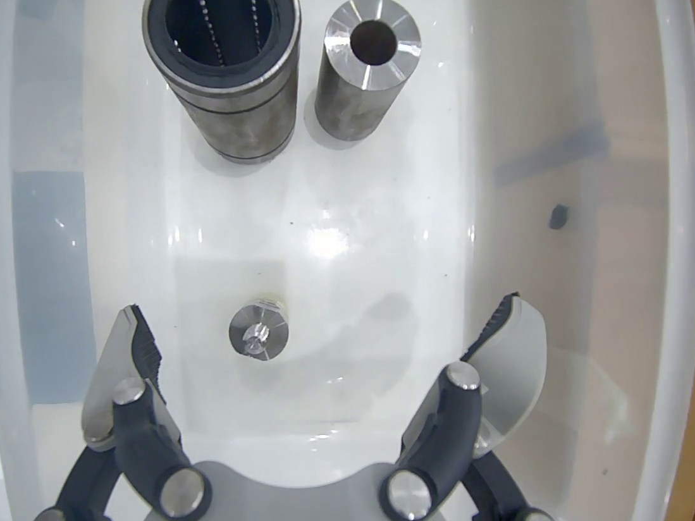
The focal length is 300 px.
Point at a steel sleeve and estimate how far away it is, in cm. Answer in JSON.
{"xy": [367, 71], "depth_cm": 11.3}
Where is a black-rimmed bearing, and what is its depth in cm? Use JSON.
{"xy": [222, 59], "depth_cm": 13.3}
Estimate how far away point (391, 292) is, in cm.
17.5
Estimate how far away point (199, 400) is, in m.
0.17
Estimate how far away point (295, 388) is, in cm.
17.8
